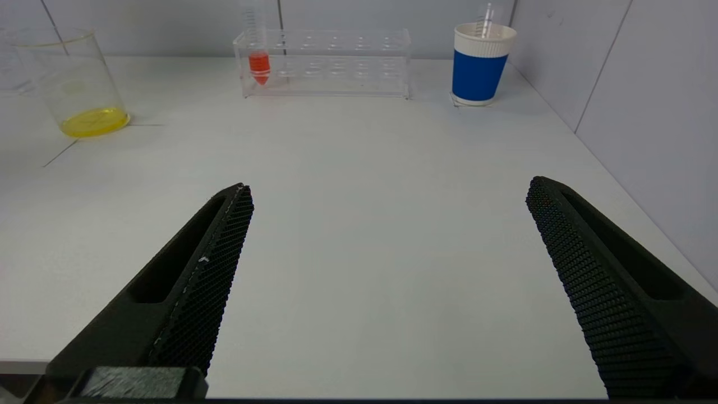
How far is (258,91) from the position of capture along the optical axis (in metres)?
0.524

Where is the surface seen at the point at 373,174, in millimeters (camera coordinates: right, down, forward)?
(12, -33, 373)

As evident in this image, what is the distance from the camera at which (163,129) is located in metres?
0.447

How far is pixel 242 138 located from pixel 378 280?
25.8 centimetres

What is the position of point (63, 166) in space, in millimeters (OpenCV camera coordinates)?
(-315, -43, 383)

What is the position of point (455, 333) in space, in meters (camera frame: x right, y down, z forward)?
(0.060, 0.082, 0.236)

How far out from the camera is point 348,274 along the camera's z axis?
0.895 feet

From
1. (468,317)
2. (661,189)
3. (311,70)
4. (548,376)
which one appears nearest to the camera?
(548,376)

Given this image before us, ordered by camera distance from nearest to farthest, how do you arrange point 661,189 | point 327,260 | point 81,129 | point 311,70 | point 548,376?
1. point 548,376
2. point 327,260
3. point 661,189
4. point 81,129
5. point 311,70

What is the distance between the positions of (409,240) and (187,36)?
592mm

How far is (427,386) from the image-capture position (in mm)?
210

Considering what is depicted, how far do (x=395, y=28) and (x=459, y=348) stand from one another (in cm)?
57.3

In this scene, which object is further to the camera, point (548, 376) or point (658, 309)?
point (548, 376)

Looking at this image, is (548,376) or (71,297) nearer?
(548,376)

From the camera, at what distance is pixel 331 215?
325mm

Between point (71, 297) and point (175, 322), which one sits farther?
point (71, 297)

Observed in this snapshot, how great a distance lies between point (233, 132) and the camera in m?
0.440

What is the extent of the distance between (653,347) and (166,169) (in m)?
0.408

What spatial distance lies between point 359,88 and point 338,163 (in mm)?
185

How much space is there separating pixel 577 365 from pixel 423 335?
93 millimetres

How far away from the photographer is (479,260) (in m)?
0.285

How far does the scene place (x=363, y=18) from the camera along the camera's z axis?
2.053 ft

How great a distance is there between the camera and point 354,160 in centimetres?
39.3
